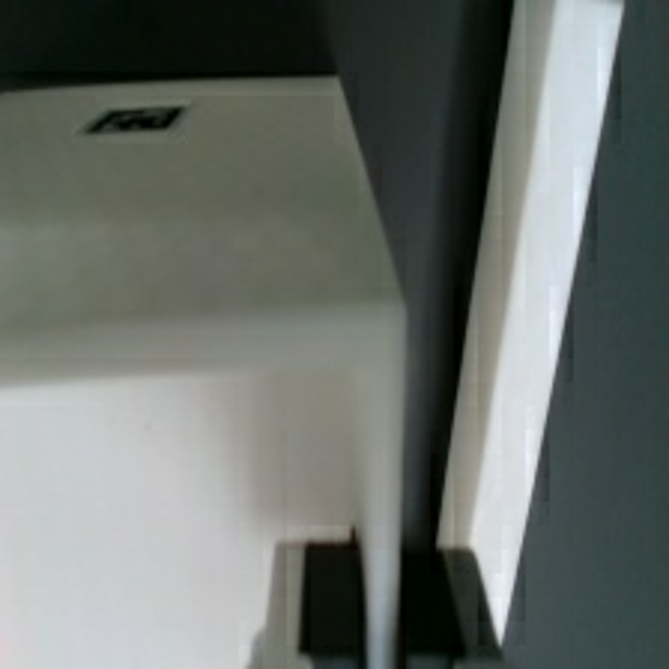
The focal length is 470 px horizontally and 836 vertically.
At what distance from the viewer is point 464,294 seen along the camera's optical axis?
0.617 ft

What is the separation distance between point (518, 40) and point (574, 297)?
0.222 feet

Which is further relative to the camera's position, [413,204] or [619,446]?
[619,446]

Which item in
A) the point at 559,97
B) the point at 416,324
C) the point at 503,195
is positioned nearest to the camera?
the point at 559,97

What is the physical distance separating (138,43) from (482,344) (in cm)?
13.4

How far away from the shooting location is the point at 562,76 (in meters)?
0.142

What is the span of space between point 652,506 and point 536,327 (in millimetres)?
108

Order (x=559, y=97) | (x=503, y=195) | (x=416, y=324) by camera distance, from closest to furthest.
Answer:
(x=559, y=97) < (x=503, y=195) < (x=416, y=324)

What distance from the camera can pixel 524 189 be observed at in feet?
0.497

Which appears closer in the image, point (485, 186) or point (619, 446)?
point (485, 186)

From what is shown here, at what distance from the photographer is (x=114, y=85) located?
0.163m

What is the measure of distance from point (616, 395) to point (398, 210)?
0.355ft

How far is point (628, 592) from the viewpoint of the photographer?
0.230 m

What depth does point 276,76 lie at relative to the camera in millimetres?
165

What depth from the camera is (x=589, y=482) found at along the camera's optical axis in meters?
0.213

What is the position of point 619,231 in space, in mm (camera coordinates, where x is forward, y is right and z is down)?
(187, 110, -22)

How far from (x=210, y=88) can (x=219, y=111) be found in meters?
0.017

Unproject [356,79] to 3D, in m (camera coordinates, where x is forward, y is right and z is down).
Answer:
(0.167, 0.006, -0.050)

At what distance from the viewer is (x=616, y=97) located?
17.4cm

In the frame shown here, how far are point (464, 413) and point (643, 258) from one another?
80 millimetres

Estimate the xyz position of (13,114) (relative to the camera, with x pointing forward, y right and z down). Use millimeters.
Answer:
(147, -102, -38)

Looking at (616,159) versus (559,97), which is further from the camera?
(616,159)

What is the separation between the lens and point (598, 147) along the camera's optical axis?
0.178 metres
